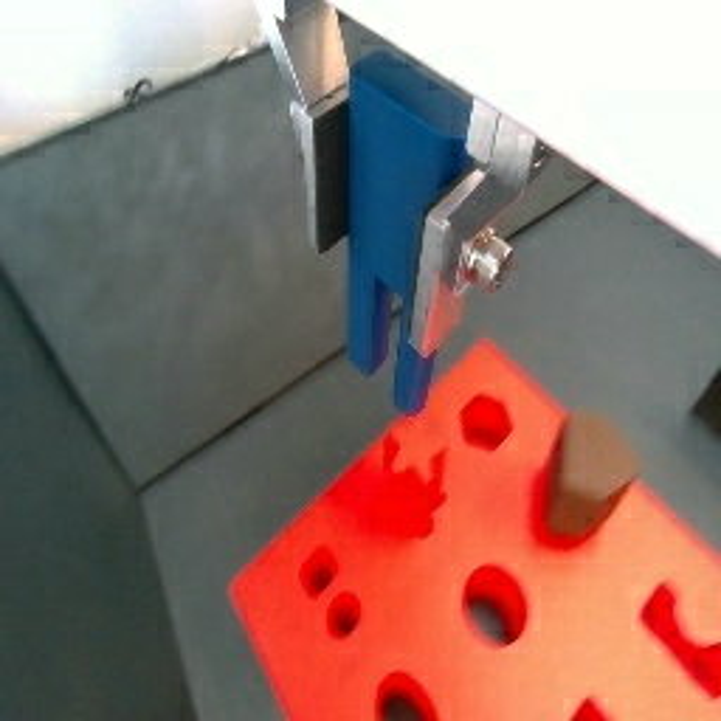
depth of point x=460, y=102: 4.9 inches
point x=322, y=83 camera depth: 5.2 inches
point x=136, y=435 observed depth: 14.0 inches
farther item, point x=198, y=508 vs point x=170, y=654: Point x=198, y=508
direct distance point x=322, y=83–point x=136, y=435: 11.8 inches
